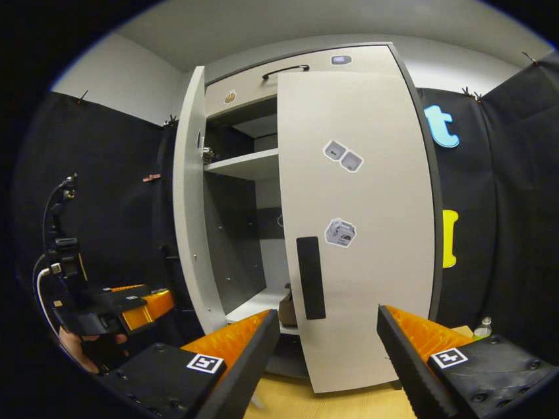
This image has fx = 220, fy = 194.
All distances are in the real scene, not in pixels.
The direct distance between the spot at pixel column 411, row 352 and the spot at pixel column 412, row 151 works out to 13.3 inches.
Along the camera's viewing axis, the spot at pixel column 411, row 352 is 2.4 inches out.
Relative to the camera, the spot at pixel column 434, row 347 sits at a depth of 2.3 inches.
